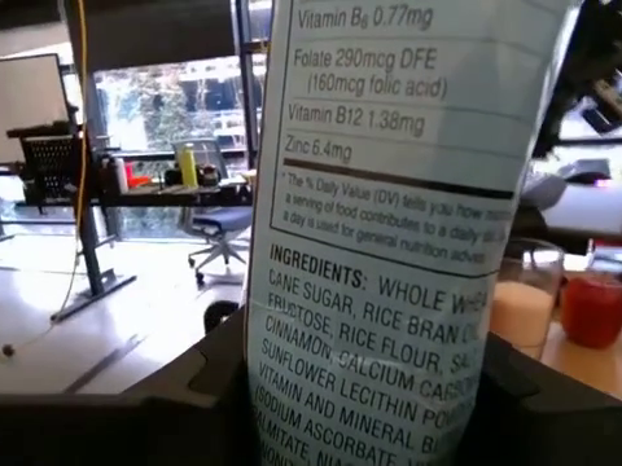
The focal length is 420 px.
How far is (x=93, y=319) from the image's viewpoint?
101.30 inches

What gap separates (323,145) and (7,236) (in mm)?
4951

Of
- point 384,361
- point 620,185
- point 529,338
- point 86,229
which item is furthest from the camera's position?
point 86,229

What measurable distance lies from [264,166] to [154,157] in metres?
3.992

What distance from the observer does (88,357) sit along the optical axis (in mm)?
2152

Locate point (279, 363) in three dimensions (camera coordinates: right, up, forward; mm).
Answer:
(-5, -19, 62)

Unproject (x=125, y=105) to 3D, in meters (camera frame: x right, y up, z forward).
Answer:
(-1.672, 1.146, 3.702)

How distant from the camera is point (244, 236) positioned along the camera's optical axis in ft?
11.147

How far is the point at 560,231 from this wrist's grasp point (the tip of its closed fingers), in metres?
0.875

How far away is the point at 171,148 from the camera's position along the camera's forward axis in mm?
3725

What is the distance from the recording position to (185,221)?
3.168 meters

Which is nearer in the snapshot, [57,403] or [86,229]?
[57,403]

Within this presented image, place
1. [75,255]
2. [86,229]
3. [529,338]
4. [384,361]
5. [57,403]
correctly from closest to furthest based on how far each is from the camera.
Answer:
[57,403]
[384,361]
[529,338]
[86,229]
[75,255]

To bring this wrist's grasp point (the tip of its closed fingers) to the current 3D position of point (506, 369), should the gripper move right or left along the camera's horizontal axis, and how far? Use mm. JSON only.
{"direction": "right", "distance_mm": 24}

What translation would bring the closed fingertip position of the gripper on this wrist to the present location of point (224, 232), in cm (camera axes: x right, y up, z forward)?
(-65.2, 2.5, 300.3)

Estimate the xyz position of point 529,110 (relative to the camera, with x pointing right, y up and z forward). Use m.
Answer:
(0.026, 0.014, 0.050)

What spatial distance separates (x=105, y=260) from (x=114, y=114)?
1.360 meters

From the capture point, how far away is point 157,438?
36 mm

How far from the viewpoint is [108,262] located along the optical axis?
3.353 m

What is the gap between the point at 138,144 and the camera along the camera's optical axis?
375.3 cm

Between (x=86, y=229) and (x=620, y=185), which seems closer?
(x=620, y=185)

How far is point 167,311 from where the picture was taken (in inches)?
104.39

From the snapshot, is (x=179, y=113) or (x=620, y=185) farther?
(x=179, y=113)

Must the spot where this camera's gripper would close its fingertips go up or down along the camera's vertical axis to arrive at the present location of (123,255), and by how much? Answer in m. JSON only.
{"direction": "down", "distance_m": 0.177}

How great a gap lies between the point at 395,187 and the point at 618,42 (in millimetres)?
478

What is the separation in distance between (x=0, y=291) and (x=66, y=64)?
2047mm

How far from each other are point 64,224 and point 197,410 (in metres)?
4.466
